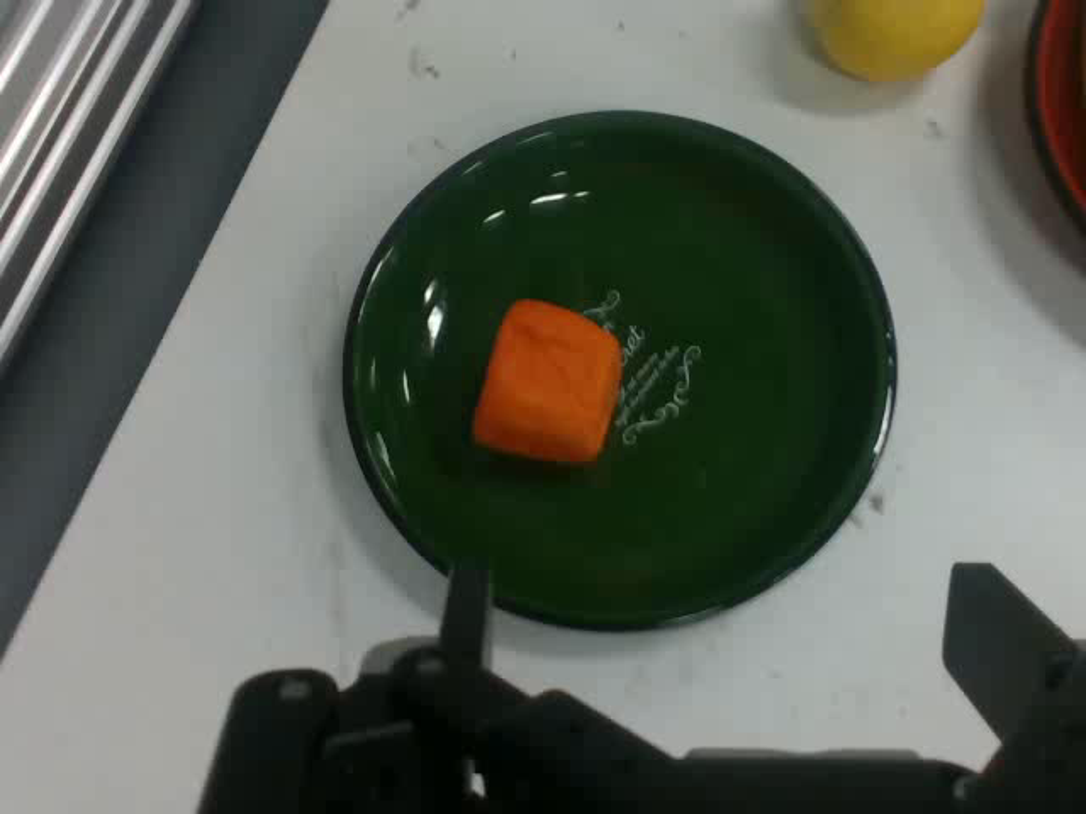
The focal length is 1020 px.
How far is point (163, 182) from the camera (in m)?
0.494
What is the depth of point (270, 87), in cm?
50.3
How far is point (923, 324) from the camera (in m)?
0.436
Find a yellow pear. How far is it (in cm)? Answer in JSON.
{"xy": [895, 29], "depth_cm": 43.0}
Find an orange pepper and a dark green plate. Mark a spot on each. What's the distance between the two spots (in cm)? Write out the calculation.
Orange pepper: at (543, 382), depth ≈ 38.6 cm
Dark green plate: at (766, 338), depth ≈ 43.3 cm
Gap across the image ≈ 9.6 cm
Depth gap = 43.3 - 38.6 = 4.7 cm
Total distance = sqrt(gap across the image^2 + depth gap^2) = sqrt(9.6^2 + 4.7^2) = 10.7 cm
